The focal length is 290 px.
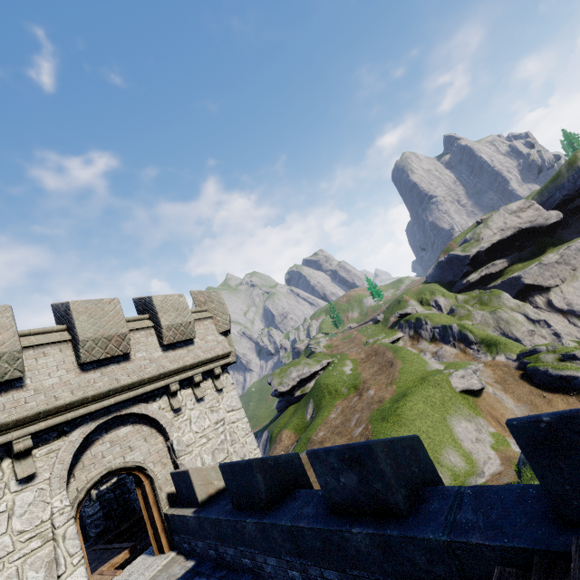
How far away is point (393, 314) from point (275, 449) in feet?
131

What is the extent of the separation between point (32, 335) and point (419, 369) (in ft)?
135

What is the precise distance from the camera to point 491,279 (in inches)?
2525

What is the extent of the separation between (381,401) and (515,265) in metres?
49.8

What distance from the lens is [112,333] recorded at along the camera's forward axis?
8.66 metres

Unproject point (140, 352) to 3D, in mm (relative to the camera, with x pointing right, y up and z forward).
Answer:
(-4908, -2073, 9547)

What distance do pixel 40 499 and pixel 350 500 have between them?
286 inches

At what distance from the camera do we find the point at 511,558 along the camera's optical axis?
2738mm

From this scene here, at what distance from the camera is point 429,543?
3256 mm

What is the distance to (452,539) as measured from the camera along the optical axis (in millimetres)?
3096

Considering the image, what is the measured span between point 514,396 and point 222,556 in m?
36.8

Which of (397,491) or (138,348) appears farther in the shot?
(138,348)

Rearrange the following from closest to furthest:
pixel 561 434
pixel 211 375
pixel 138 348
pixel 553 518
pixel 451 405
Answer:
pixel 561 434 → pixel 553 518 → pixel 138 348 → pixel 211 375 → pixel 451 405

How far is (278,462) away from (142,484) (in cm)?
538

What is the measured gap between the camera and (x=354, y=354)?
55.3 metres

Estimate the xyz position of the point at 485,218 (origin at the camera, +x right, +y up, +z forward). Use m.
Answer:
(45.75, 16.67, 67.94)

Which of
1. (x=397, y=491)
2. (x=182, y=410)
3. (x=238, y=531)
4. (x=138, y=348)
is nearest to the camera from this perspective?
(x=397, y=491)

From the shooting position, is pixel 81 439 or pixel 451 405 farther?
pixel 451 405

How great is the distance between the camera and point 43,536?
6.45m

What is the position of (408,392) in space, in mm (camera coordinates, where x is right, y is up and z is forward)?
(12999, -11306, 31875)

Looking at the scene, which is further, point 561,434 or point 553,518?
point 553,518

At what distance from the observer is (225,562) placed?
6.44m

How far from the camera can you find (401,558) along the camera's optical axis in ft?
11.5
